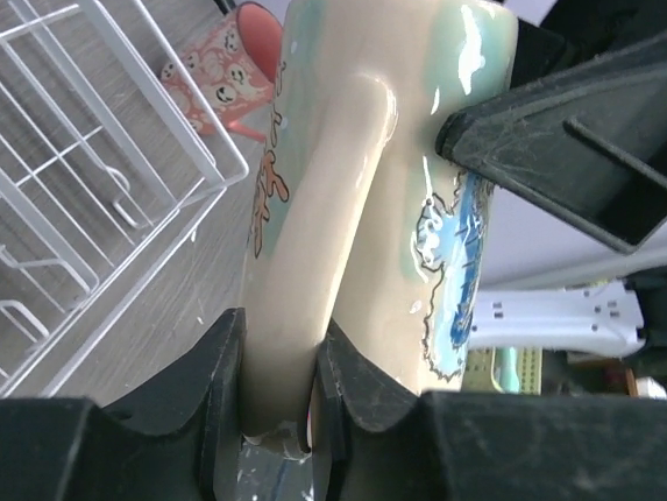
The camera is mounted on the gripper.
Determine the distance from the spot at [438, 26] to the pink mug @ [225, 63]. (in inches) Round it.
~14 inches
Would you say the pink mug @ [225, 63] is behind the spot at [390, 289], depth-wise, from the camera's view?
Yes.
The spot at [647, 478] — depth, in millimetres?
The depth is 33 millimetres.
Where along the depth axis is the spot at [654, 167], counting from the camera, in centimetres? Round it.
I'd say 17 centimetres.
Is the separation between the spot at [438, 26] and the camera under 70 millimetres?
No.
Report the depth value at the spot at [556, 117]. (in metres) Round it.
About 0.15 metres from the camera.
